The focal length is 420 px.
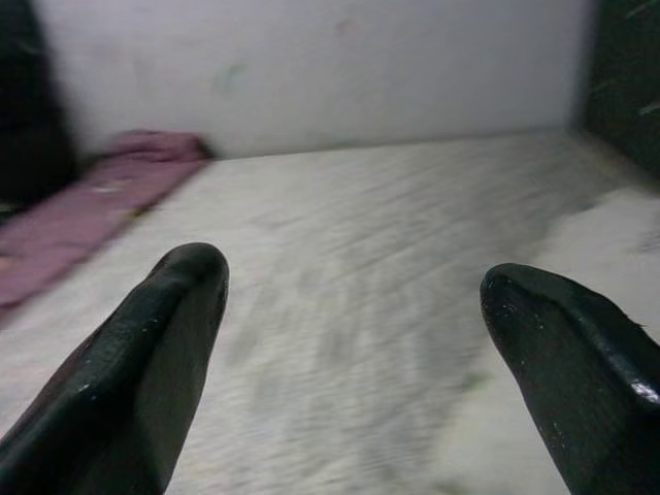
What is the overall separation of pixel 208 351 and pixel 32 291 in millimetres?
991

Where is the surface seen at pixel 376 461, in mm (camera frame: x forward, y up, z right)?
(459, -235, 49)

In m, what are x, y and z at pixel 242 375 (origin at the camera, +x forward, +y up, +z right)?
(0.599, -0.184, -0.128)

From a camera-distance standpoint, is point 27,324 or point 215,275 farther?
point 27,324

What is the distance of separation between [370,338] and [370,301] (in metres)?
0.09

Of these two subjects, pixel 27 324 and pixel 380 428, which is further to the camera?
pixel 27 324

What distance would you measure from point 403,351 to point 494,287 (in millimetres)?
524

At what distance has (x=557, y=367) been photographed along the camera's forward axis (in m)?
0.07

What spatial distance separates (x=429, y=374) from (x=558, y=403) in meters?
0.51

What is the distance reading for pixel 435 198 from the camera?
3.309 ft

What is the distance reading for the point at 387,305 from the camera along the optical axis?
69.0 cm

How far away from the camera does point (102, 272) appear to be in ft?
3.03

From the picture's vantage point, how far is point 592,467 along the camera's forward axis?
66 mm

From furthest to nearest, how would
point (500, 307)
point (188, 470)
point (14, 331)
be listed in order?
point (14, 331) → point (188, 470) → point (500, 307)

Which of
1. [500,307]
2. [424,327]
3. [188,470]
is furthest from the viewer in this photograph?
[424,327]

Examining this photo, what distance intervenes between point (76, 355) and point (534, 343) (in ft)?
0.26

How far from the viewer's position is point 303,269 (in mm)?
817

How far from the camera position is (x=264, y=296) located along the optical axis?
75.7 centimetres

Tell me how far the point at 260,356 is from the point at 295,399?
10.5cm

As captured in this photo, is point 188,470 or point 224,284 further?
point 188,470

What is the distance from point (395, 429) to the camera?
0.49 m

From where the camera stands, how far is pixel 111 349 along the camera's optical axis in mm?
61

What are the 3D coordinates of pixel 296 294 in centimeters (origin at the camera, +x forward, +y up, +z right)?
(75.0, -8.4, -6.4)
